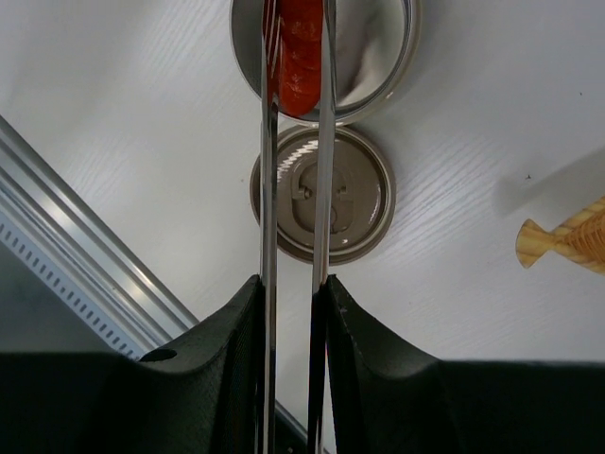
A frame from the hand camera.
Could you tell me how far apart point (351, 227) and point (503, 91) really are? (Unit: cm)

14.2

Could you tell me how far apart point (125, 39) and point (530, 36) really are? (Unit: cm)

29.9

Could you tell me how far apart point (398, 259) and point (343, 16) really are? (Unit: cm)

18.7

